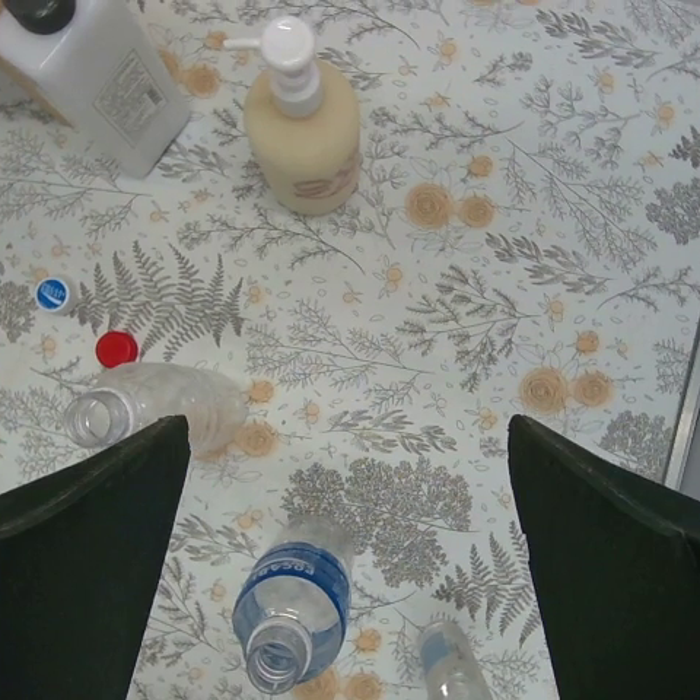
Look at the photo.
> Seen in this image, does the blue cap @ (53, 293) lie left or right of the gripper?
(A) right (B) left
B
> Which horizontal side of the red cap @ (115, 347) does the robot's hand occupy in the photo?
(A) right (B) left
A
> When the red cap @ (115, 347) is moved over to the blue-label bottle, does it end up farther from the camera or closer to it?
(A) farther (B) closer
B
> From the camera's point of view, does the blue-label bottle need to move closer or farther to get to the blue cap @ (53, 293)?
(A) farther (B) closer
A
